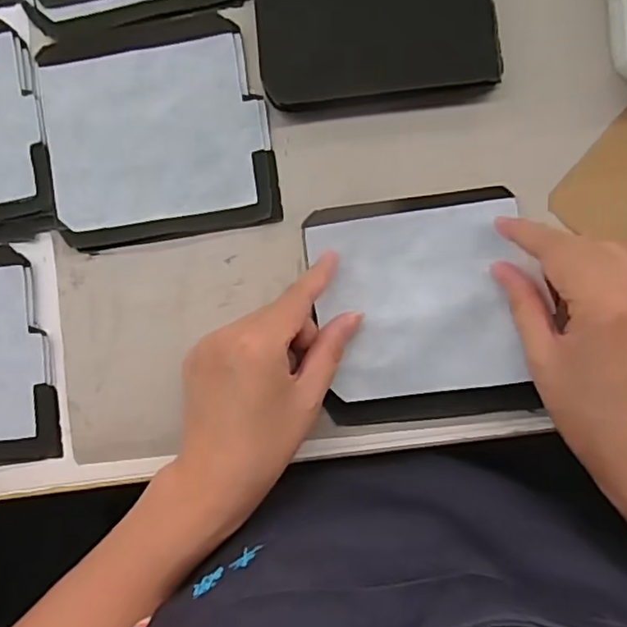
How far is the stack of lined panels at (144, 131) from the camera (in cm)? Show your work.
Endpoints: (47, 148), (268, 114)
True size ≈ 14.0 cm
Apparent size = sqrt((268 - 47)^2 + (148 - 114)^2) = 224 px
Focal length ≈ 610 px
Depth = focal length * true size / apparent size = 610 * 14.0 / 224 = 38.1 cm
